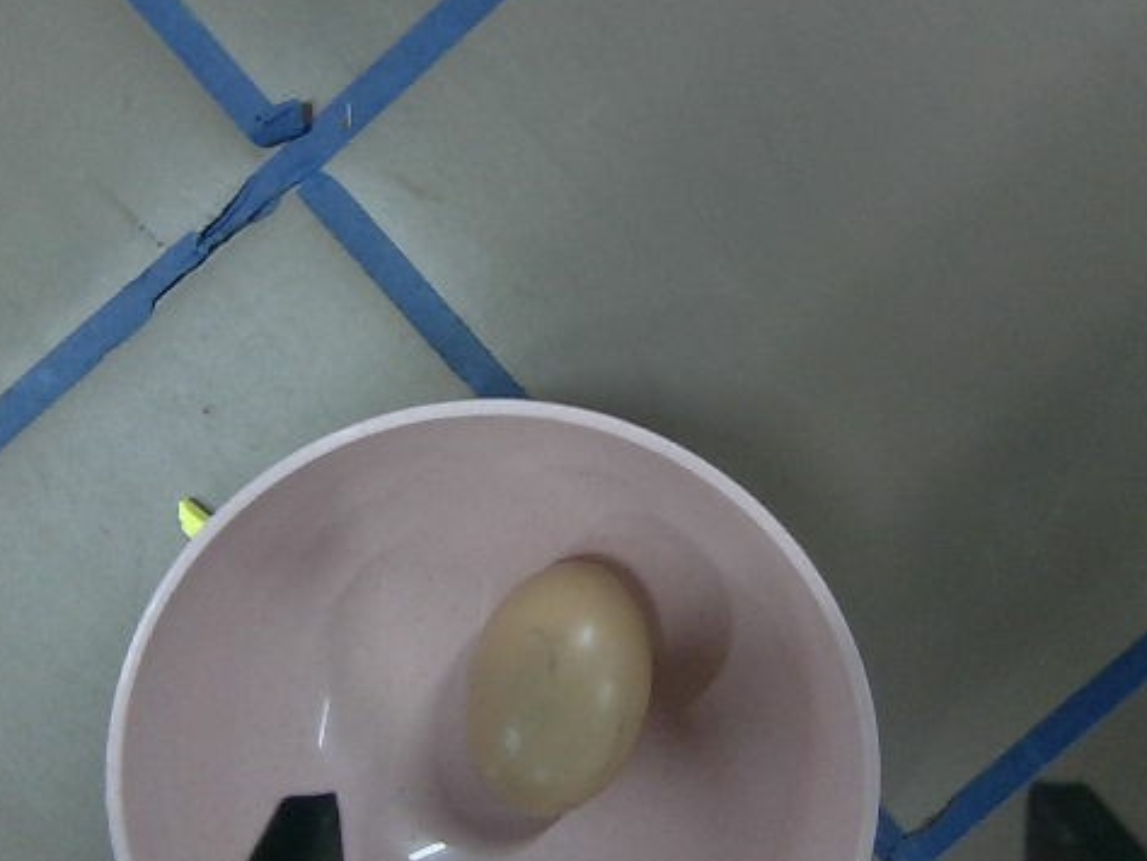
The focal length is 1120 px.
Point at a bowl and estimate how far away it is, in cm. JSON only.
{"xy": [301, 644], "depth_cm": 26.7}
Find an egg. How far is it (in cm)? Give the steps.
Location: (565, 649)
Edges: (560, 564), (560, 813)
Size in pixels = 813 - 564 = 249 px
Real size ~ 5.4 cm
Distance from the camera = focal length * real size / size in pixels = 1120 * 5.4 / 249 = 24.3 cm
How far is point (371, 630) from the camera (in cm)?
27.4
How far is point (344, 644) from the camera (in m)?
0.273
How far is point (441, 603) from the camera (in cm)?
27.6
